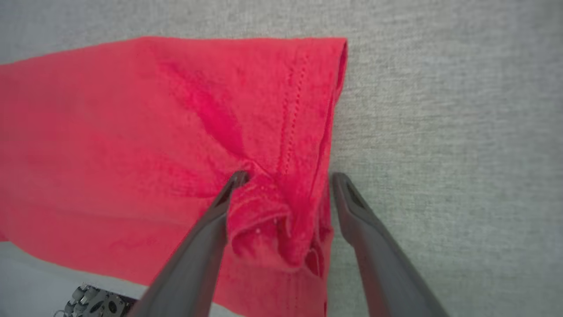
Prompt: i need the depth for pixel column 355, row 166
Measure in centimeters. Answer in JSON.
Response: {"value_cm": 9.2}

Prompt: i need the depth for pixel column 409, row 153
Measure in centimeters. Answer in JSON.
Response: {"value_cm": 8.6}

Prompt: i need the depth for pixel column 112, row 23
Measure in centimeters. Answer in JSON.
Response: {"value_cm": 11.9}

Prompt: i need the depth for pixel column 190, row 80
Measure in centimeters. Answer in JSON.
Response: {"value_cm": 10.0}

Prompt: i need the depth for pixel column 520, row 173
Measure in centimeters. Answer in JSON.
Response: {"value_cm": 7.7}

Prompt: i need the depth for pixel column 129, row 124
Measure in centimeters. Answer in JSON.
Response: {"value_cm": 11.4}

